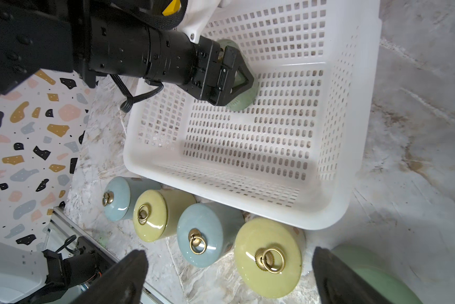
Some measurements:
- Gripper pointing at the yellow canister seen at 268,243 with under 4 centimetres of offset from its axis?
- No.
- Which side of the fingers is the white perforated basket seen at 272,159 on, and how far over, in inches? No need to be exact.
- Should be 3 inches right.
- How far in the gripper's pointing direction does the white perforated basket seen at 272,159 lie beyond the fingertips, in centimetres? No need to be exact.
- About 20 centimetres.
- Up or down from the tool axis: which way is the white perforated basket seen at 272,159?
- Move down.
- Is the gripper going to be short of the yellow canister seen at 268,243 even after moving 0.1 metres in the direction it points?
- No.
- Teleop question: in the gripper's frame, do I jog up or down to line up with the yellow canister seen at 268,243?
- Go down.
